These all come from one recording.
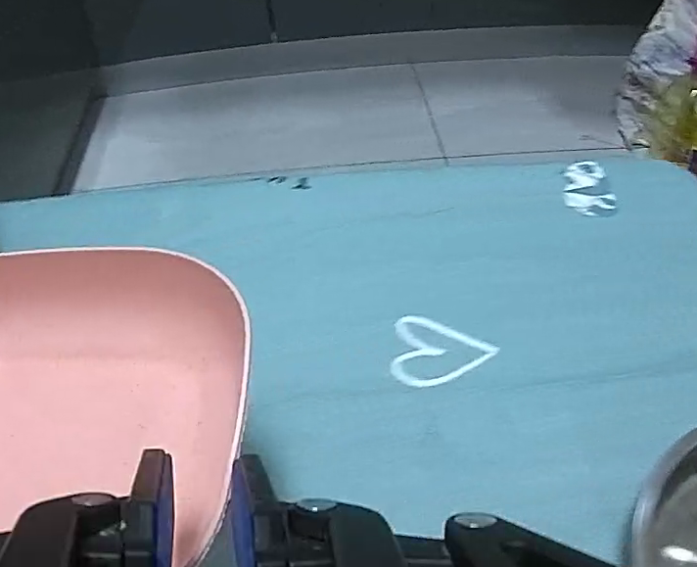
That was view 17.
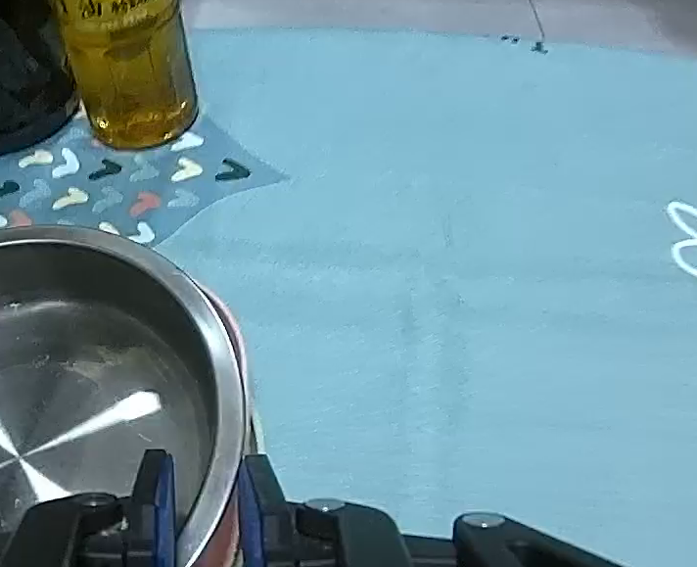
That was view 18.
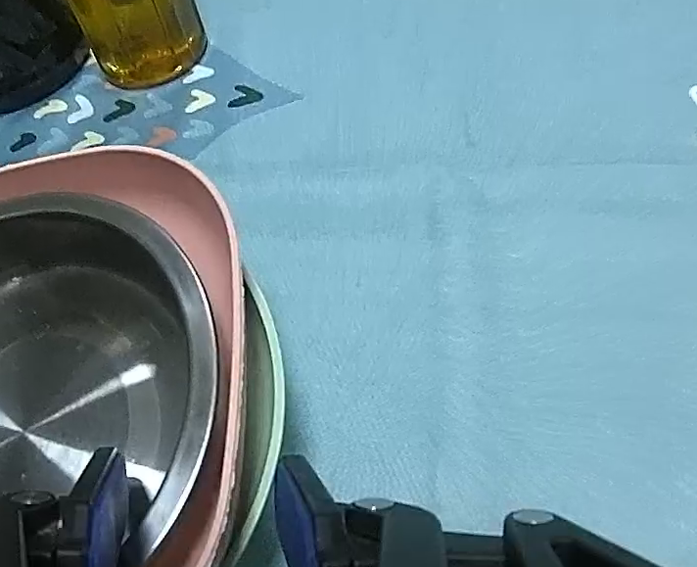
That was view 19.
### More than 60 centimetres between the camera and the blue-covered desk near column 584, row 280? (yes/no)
no

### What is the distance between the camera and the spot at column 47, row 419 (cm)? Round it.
~17 centimetres

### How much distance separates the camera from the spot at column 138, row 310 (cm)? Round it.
~17 centimetres

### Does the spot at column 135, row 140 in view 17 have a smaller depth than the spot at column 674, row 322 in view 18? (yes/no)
no

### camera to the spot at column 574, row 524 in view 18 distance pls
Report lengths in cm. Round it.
~21 centimetres

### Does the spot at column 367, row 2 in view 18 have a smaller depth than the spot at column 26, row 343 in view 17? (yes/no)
no

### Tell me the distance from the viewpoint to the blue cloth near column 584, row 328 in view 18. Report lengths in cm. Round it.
~26 centimetres

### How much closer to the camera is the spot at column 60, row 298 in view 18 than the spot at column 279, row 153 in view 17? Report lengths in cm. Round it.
114 centimetres

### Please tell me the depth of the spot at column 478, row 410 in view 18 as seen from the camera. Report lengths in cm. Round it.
~24 centimetres

